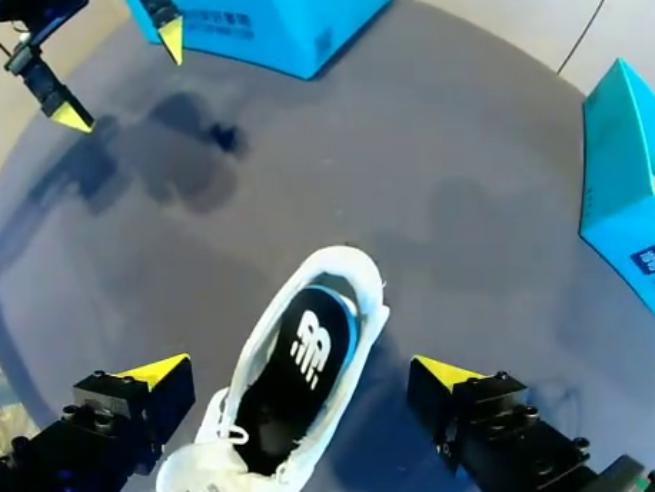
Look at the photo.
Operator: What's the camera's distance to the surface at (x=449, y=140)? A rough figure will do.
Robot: approximately 13in
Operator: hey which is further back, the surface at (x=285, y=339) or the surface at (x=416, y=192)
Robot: the surface at (x=416, y=192)
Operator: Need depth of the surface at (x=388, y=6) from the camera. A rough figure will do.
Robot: approximately 16in
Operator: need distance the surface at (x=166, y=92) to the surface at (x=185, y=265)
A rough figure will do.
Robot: approximately 11in
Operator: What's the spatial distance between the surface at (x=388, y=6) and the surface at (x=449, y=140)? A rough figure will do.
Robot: approximately 13in
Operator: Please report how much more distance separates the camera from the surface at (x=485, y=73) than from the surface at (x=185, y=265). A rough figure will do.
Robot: approximately 3in
